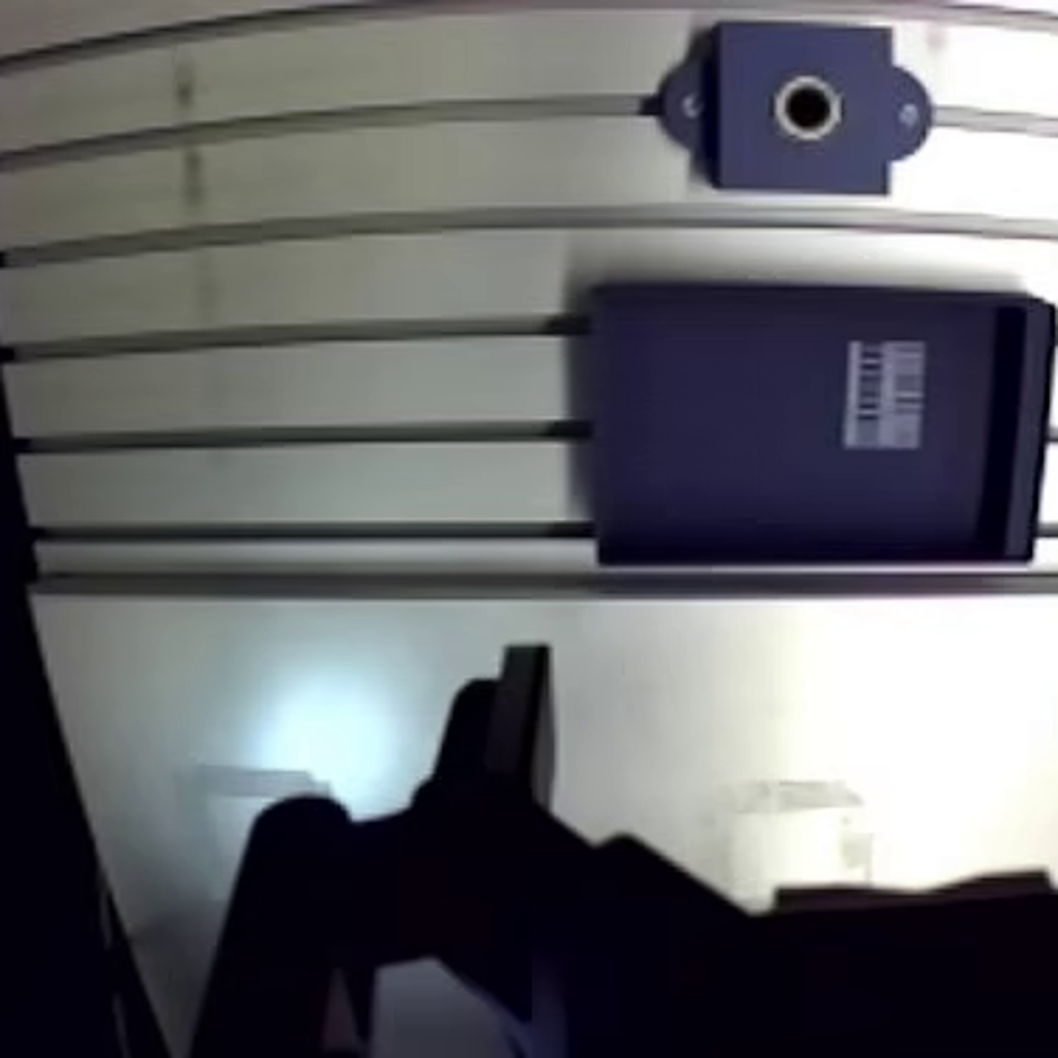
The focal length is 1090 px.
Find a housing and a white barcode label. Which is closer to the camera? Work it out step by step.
Housing: at (800, 105), depth ≈ 43.2 cm
White barcode label: at (887, 395), depth ≈ 48.9 cm
Comparison: 43.2 < 48.9
Closer: housing
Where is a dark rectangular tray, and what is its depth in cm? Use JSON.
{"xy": [735, 423], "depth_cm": 49.7}
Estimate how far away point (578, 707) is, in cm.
54.6
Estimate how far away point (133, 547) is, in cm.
52.9
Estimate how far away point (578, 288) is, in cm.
48.0
